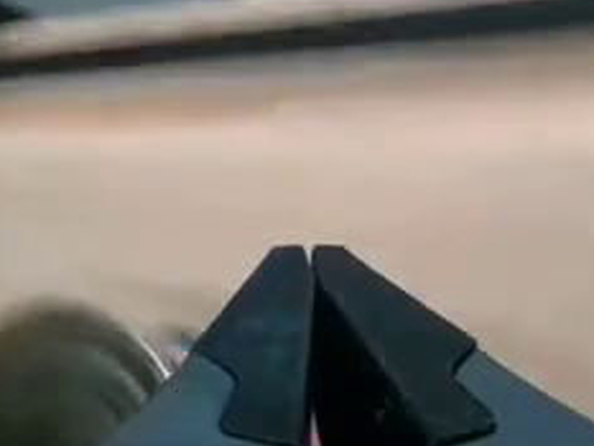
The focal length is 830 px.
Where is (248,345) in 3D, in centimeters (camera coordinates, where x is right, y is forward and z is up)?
(-0.5, 7.7, -1.1)

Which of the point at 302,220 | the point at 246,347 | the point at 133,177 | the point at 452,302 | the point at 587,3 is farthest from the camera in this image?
the point at 587,3

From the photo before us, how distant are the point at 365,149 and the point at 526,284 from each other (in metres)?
0.062

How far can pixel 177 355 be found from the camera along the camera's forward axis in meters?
0.259

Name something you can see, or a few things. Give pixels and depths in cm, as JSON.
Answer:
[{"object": "blurred tin", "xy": [57, 381], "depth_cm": 27.8}]

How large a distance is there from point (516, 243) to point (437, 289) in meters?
0.024

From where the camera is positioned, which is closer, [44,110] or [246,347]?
[246,347]

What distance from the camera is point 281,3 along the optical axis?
1.549 feet

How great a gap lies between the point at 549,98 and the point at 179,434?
34.6 cm

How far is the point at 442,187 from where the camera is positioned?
0.766 ft

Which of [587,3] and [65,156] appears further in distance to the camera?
[587,3]

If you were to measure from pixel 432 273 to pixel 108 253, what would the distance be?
117 millimetres

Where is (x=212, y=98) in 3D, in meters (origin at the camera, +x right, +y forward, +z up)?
(-0.050, 0.480, 0.074)

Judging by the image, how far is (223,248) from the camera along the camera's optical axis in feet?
0.862

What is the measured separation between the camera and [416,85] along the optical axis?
416mm

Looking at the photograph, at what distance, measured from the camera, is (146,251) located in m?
0.278

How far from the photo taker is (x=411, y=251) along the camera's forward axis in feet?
0.761

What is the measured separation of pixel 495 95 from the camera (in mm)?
392
